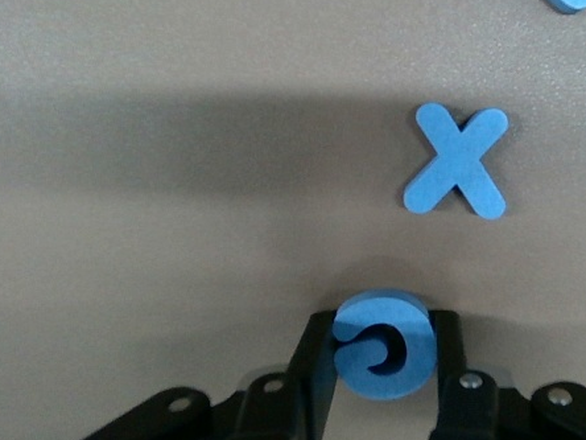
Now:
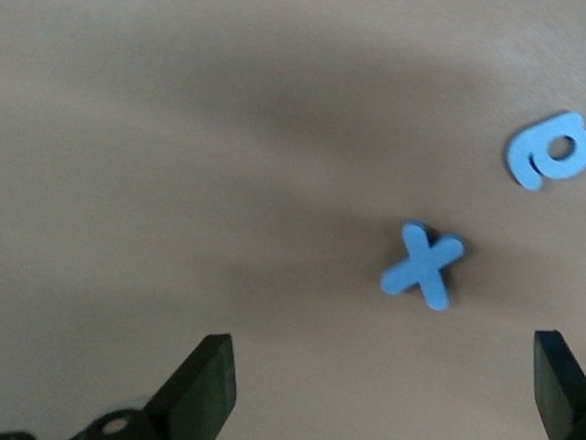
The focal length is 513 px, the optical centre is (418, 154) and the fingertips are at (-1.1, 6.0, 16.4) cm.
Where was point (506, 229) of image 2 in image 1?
[557, 78]
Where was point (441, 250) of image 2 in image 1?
[477, 129]
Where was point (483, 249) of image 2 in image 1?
[533, 115]
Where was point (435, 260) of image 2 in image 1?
[472, 146]
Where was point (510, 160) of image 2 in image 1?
out of view
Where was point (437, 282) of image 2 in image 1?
[482, 177]
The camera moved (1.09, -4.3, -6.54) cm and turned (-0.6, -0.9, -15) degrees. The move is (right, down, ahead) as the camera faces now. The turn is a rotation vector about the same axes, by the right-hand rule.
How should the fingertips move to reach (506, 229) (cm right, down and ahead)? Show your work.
Match in image 1: (557, 78)
Lens distortion: small
Corrected for the turn = (557, 78) rotated by (0.6, 0.9, 15) degrees = (582, 112)
Shift in y = 112 - 229 = -117 px
Pixels from centre = 112 - 154 = -42 px
Depth = (focal length * move down - pixels from centre * move ahead) / shift = (513 * (-4.3) - (-42) * (-6.54)) / (-117) = (-2205.9 - 274.68) / (-117) = -2480.58 / (-117) = 21.2 cm
Right of the camera = (x - centre x) * depth / focal length = (506 - 418) * 21.2 / 513 = 3.6 cm
Down from the camera = (y - centre y) * depth / focal length = (229 - 154) * 21.2 / 513 = 3.1 cm
From the fingertips = (right, down, depth) - fingertips = (3.6, 3.1, 21.2) - (-1.1, 6.0, 16.4) = (4.7, -2.9, 4.8) cm
If I closed now, would that point be between the fingertips? no
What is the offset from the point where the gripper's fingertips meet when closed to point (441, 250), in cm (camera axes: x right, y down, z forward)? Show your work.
Match in image 1: (477, 129)
Lens distortion: small
Corrected for the turn = (477, 129) rotated by (0.6, 0.9, 15) degrees = (490, 141)
Shift in y = 141 - 250 = -109 px
Pixels from centre = 141 - 154 = -13 px
Depth = (focal length * move down - pixels from centre * move ahead) / shift = (513 * (-4.3) - (-13) * (-6.54)) / (-109) = (-2205.9 - 85.02) / (-109) = -2290.92 / (-109) = 21.0 cm
Right of the camera = (x - centre x) * depth / focal length = (441 - 418) * 21.0 / 513 = 0.9 cm
Down from the camera = (y - centre y) * depth / focal length = (250 - 154) * 21.0 / 513 = 3.9 cm
From the fingertips = (right, down, depth) - fingertips = (0.9, 3.9, 21.0) - (-1.1, 6.0, 16.4) = (2.0, -2.1, 4.6) cm
If I closed now, would that point be between the fingertips? no
